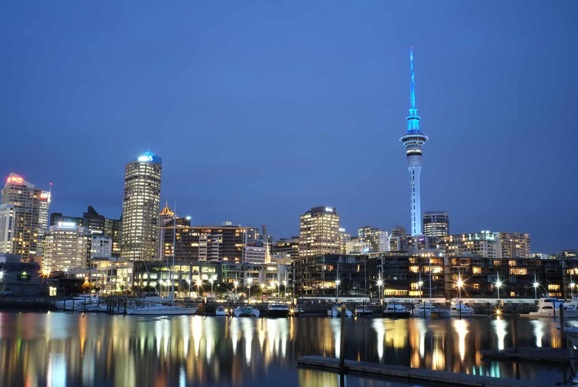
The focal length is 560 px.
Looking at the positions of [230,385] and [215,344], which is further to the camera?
[215,344]

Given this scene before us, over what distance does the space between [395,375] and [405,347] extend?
20.9 m

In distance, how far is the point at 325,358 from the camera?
44.2m

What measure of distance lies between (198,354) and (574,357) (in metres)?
32.4

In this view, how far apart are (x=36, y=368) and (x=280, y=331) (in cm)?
3990

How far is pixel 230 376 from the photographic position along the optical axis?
4175 centimetres

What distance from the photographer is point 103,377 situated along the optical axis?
3984cm

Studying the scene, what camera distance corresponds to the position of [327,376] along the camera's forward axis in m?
40.6

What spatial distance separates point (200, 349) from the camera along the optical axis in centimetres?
5559

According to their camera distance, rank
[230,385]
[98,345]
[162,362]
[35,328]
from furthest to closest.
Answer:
[35,328], [98,345], [162,362], [230,385]

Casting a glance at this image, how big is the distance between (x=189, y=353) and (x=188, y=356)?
198 centimetres

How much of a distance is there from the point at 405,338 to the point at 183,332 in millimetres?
28833

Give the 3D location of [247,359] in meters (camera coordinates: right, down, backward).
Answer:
(-3.75, 14.81, -49.97)

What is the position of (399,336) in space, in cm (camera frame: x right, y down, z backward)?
(1433, 1848, -7250)

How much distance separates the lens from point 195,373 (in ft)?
139

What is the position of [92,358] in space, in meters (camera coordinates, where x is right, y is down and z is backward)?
(-16.97, 14.30, -48.44)

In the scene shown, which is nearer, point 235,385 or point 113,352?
point 235,385

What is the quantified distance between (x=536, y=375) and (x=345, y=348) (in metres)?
21.2

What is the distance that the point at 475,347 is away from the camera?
194 ft

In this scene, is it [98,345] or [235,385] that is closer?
[235,385]

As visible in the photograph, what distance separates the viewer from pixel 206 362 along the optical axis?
47.8 meters

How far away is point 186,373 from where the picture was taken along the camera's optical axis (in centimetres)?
4212

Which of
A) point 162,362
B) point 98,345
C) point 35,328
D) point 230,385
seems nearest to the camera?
point 230,385
